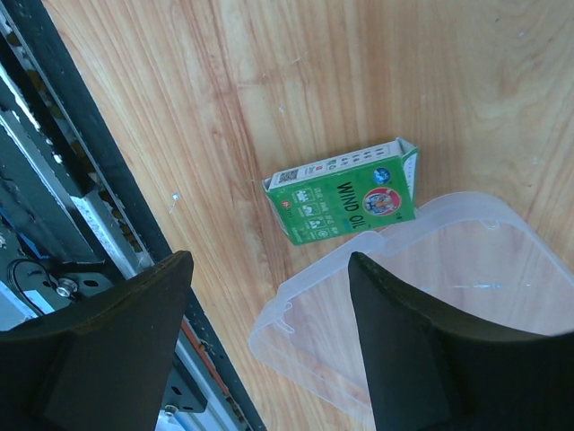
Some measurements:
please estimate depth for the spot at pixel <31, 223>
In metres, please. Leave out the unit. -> 0.219
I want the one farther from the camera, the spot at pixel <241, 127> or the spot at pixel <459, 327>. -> spot at pixel <241, 127>
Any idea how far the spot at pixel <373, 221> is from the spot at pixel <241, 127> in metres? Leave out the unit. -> 0.071
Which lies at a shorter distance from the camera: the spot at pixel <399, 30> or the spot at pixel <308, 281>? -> spot at pixel <399, 30>
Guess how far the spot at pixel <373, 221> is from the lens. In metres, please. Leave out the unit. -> 0.151
